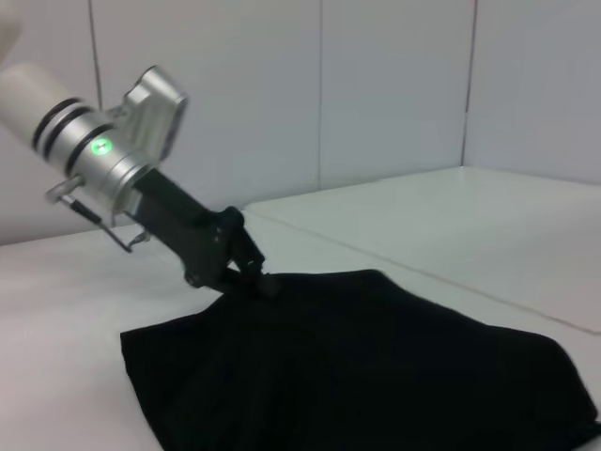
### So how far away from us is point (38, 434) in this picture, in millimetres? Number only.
371

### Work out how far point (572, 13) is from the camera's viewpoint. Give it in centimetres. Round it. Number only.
105

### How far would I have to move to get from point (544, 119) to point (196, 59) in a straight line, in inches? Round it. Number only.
27

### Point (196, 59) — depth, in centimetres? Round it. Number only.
88

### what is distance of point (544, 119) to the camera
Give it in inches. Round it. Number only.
45

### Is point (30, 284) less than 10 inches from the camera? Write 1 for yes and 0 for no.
0

